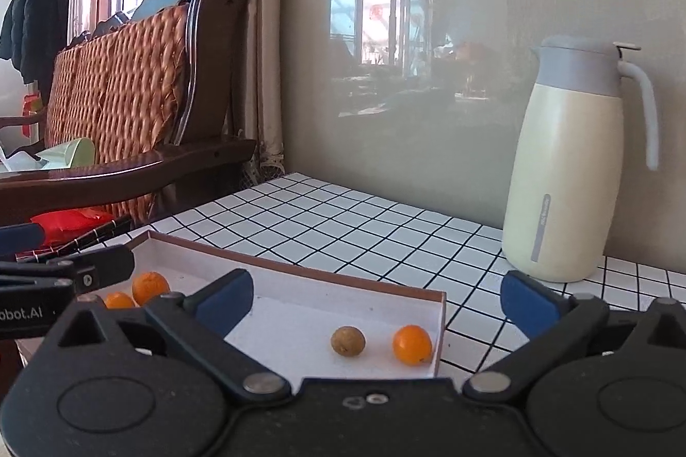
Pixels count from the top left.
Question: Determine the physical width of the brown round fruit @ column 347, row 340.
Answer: 28 millimetres

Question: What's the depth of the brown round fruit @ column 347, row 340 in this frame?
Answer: 289 millimetres

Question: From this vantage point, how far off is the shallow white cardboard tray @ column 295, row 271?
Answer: 345 millimetres

